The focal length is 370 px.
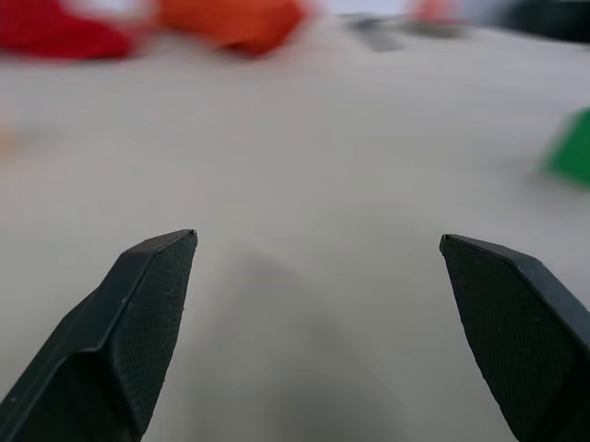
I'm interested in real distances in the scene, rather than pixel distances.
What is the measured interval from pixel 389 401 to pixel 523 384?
0.028 meters

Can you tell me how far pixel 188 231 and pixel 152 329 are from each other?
0.030m

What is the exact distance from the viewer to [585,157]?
206mm

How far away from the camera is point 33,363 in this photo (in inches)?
2.16

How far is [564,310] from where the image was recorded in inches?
2.44

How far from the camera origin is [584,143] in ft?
0.681

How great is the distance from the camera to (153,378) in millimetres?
69

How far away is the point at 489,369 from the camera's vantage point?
0.250ft

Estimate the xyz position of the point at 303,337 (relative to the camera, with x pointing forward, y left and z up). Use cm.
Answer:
(10.0, -0.2, -3.2)

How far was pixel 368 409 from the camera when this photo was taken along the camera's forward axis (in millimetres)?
80

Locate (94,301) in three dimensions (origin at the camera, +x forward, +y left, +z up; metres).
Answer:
(0.063, 0.035, -0.014)

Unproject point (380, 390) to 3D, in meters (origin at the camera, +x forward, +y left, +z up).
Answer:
(0.085, -0.020, -0.040)

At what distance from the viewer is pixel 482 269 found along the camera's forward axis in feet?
0.266

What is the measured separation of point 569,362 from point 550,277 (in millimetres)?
18

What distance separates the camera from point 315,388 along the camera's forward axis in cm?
8.4

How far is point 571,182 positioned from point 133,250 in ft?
0.761

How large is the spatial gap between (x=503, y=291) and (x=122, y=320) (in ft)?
0.237
